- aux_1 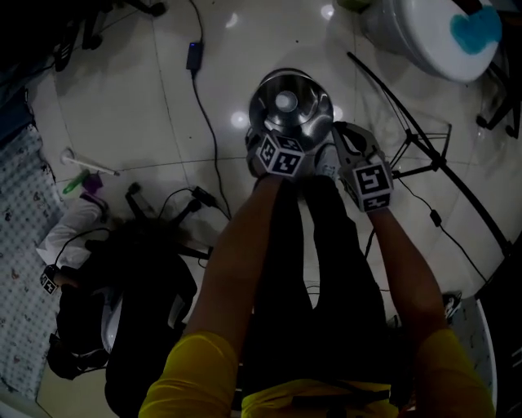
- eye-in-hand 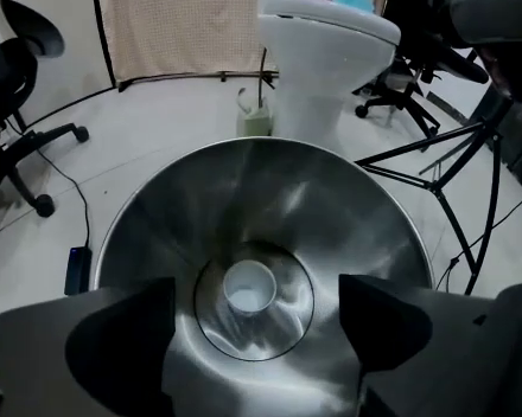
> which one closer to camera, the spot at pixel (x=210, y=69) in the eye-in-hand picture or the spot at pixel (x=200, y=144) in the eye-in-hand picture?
The spot at pixel (x=200, y=144) in the eye-in-hand picture is closest.
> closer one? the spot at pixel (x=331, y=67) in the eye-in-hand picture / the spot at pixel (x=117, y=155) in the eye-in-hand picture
The spot at pixel (x=331, y=67) in the eye-in-hand picture sits closer.
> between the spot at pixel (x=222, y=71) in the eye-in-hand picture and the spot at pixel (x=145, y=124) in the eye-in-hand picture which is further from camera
The more distant is the spot at pixel (x=222, y=71) in the eye-in-hand picture.
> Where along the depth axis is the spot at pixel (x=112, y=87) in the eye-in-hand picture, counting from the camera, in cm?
85.0 centimeters or so.
